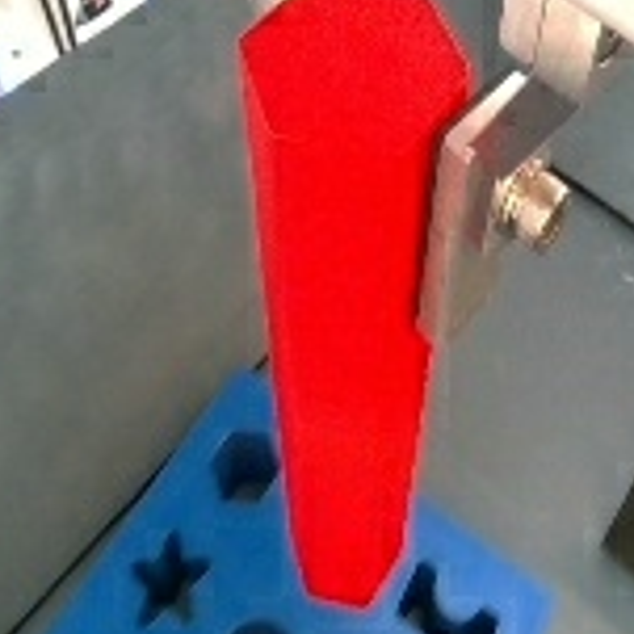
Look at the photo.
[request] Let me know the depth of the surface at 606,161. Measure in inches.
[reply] The surface at 606,161 appears at a camera distance of 23.0 inches.
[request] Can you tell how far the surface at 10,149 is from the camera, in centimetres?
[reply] From the viewpoint of this photo, the surface at 10,149 is 41.5 centimetres away.
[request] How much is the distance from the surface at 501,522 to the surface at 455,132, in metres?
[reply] In the real scene, the surface at 501,522 and the surface at 455,132 are separated by 0.367 metres, point to point.
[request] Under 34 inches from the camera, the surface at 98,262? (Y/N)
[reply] Y
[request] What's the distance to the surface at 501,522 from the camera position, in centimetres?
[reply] The distance between the lens and the surface at 501,522 is 43.9 centimetres.
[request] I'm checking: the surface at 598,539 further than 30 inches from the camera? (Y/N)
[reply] N
